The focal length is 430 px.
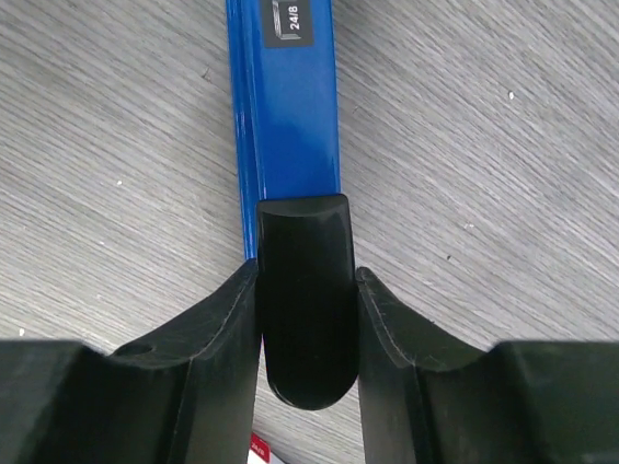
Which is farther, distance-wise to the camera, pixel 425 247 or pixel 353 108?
pixel 425 247

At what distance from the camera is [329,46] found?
5.18 inches

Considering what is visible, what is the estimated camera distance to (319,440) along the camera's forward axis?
21.1 centimetres

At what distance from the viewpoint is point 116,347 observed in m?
0.184

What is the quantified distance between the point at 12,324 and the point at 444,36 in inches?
8.00

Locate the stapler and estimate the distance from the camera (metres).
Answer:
(287, 103), 0.132 metres

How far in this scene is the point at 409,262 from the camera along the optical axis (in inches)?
7.17

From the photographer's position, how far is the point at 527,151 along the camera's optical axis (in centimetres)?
17.0

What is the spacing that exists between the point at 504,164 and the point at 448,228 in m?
0.034

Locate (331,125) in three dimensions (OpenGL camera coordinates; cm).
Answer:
(0.7, 3.4, -13.5)

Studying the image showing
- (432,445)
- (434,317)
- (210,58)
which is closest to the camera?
(432,445)

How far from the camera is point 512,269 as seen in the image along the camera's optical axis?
18.8 centimetres

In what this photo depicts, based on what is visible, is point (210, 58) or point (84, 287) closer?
point (210, 58)

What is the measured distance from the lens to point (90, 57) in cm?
14.5

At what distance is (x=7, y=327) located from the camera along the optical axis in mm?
176

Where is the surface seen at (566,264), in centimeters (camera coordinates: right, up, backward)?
(11.6, -1.4, -19.0)

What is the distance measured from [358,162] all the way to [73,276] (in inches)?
4.78

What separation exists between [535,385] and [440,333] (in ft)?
0.170

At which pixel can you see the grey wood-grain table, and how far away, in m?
(534, 124), 0.166 m
